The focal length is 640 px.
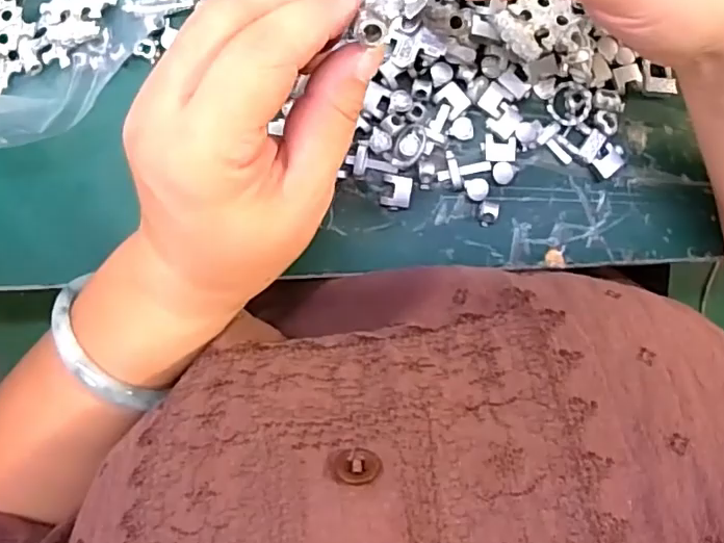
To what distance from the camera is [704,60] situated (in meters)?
0.19

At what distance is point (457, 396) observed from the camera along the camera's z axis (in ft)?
0.62

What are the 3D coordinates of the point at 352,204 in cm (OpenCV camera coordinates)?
(-0.4, -3.1, 29.1)

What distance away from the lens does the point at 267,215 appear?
0.619ft

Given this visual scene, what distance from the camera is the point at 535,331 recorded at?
8.09 inches

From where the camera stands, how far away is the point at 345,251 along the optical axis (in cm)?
29.6

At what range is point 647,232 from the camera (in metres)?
0.29

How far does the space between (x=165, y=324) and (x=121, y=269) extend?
0.03 m

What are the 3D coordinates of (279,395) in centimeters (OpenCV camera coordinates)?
(-2.6, 3.9, 19.7)

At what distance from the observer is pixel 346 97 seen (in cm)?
19.1

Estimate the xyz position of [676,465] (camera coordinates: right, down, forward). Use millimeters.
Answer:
(90, 55, 160)

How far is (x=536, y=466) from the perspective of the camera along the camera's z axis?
0.17 meters

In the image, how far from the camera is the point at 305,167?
193 mm
